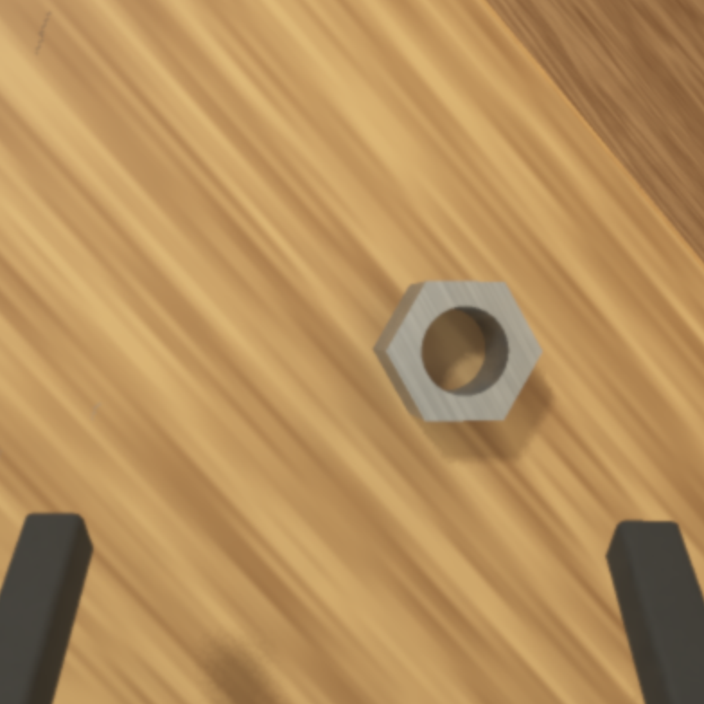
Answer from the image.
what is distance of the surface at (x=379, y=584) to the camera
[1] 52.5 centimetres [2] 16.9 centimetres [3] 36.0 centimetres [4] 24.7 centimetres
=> 2
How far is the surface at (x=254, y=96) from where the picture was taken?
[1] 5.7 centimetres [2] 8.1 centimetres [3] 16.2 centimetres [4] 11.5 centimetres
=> 3
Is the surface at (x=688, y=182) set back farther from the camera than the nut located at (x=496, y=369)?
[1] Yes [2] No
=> 1
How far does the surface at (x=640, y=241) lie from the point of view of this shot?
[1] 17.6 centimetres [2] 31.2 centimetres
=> 1
